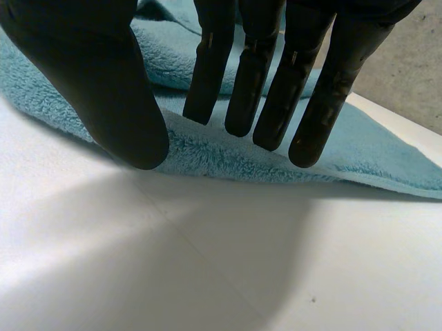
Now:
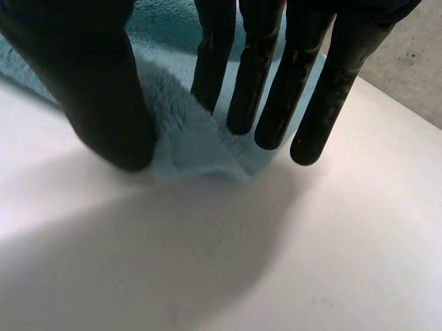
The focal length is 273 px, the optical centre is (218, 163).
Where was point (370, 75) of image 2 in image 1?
[412, 112]
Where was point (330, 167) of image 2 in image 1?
[411, 247]
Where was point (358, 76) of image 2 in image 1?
[399, 115]
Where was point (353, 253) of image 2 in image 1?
out of view
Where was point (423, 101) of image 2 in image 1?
out of view
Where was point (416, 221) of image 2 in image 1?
out of view
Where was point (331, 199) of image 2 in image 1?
[430, 301]
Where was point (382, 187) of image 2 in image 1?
out of view
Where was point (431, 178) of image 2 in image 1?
out of view
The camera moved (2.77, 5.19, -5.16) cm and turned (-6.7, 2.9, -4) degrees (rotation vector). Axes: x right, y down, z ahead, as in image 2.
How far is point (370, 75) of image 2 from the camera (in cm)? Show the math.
Same point in image 1: (412, 112)
Lens distortion: small
Corrected for the turn = (412, 112) rotated by (6.7, -2.9, 4) degrees = (401, 94)
Shift in x = 401 - 370 = 31 px
Pixels from centre = 401 - 218 = 183 px
Depth = (focal length × move right - pixels from centre × move ahead) / shift = (273 × 2.77 - 183 × (-5.16)) / 31 = (756.21 - (-944.28)) / 31 = 1700.49 / 31 = 54.9 cm
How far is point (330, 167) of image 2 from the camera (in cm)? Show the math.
Same point in image 1: (411, 247)
Lens distortion: small
Corrected for the turn = (411, 247) rotated by (6.7, -2.9, 4) degrees = (381, 223)
Shift in y = 223 - 167 = 56 px
Pixels from centre = 223 - 163 = 60 px
Depth = (focal length × move down - pixels from centre × move ahead) / shift = (273 × 5.19 - 60 × (-5.16)) / 56 = (1416.87 - (-309.6)) / 56 = 1726.47 / 56 = 30.8 cm
